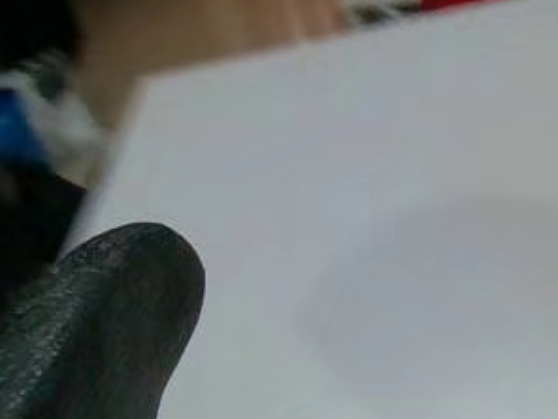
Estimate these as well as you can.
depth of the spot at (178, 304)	9.8cm
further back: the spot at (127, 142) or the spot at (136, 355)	the spot at (127, 142)
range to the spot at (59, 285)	8.0cm
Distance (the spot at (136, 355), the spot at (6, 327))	1.4cm
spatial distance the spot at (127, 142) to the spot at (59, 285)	52.1cm
